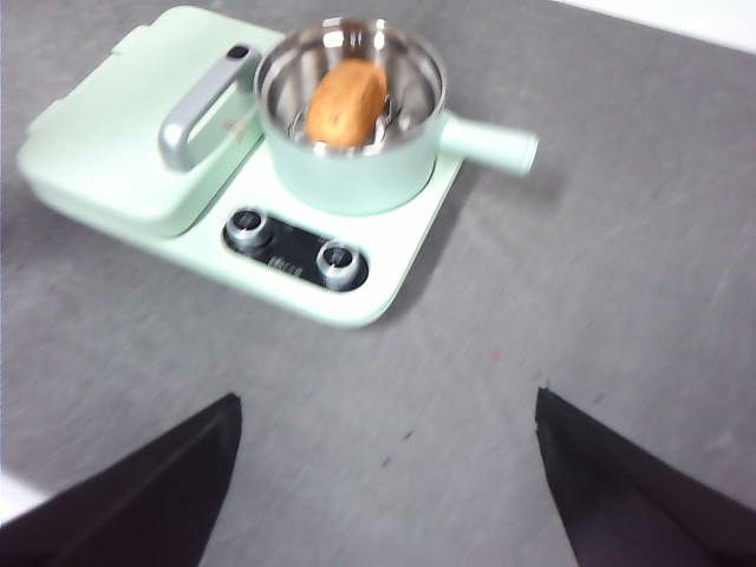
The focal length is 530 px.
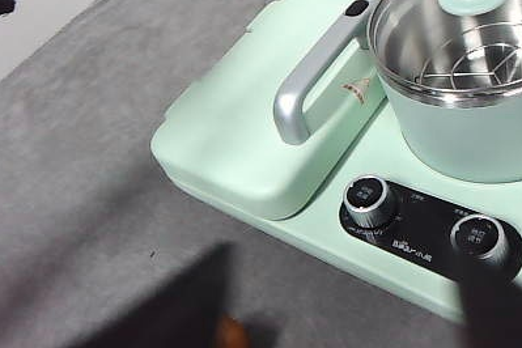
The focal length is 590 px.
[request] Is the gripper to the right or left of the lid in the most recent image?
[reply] left
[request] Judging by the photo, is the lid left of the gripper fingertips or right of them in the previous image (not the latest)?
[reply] left
